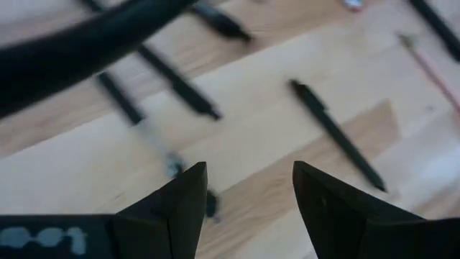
What translation of the gripper, in its own frame, lands the fingertips on the black pen at x=302, y=92? (Unit: cm) Return JSON. Use signs: + is right and down and forward.

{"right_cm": 5.1, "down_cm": -1.9, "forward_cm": 10.2}

